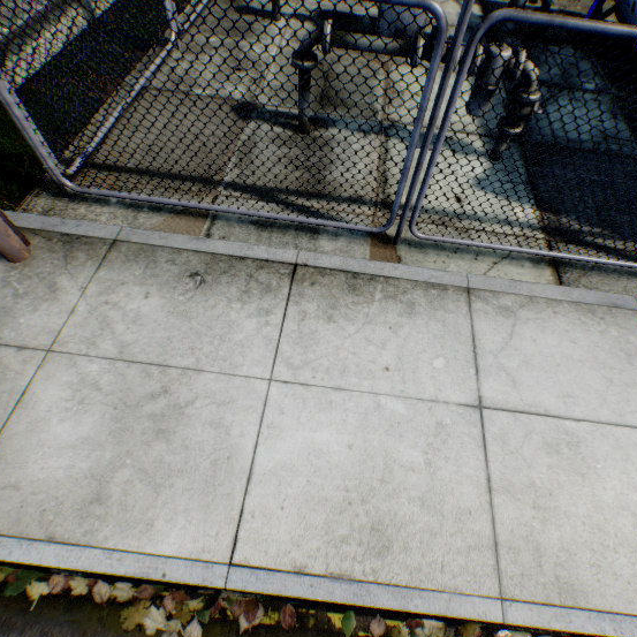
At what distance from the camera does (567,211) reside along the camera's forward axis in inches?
180

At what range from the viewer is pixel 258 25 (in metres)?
6.96

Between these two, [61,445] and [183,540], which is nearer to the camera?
[183,540]

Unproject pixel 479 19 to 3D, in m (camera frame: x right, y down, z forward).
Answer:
(3.49, -6.45, 7.76)

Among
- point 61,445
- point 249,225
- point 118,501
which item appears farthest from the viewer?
point 249,225

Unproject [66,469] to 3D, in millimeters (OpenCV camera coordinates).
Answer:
(-1846, 1110, 2816)

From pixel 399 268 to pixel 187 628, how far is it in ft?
11.3

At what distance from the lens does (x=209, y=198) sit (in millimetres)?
4418

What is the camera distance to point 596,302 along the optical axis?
12.5 ft

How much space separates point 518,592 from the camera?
2.46 meters

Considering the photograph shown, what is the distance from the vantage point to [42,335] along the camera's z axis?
11.1 ft

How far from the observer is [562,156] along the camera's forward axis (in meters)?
5.22

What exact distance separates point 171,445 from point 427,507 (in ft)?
6.64

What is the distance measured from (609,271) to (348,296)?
3.08m

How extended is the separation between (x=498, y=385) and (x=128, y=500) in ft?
10.3

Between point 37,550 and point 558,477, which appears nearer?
point 37,550

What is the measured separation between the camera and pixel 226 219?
425cm

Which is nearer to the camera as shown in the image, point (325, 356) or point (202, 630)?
point (202, 630)

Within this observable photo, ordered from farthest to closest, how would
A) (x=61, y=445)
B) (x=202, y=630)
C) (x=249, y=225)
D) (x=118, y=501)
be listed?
(x=249, y=225) > (x=61, y=445) > (x=118, y=501) > (x=202, y=630)

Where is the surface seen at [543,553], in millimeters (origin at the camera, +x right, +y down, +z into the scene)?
(1636, 1705, 2588)

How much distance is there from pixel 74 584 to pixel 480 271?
14.4ft

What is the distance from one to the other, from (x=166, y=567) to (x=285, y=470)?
96 centimetres

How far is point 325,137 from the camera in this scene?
5181 millimetres
